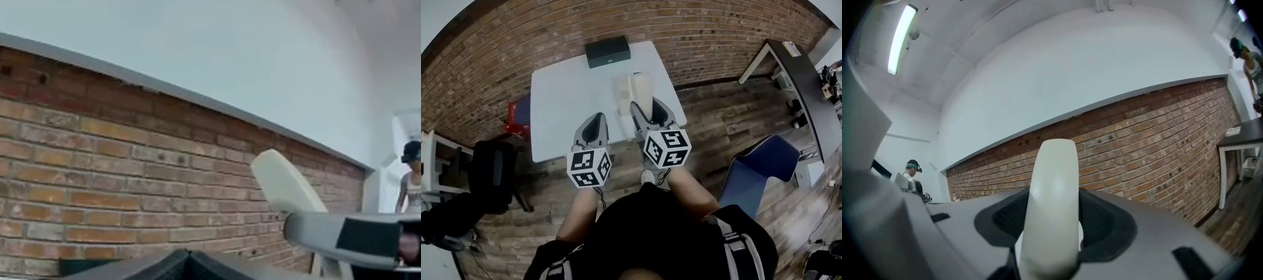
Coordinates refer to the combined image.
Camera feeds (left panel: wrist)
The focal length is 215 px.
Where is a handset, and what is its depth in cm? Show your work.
Position in the image: (284, 184)
Edge pixels: (269, 202), (302, 174)
Apparent size = sqrt((302 - 269)^2 + (202 - 174)^2) = 43 px
Physical size ≈ 3.6 cm
Depth = focal length * physical size / apparent size = 215 * 3.6 / 43 = 18.0 cm
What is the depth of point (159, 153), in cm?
80.4
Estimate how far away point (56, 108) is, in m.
0.62
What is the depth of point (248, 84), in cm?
89.1
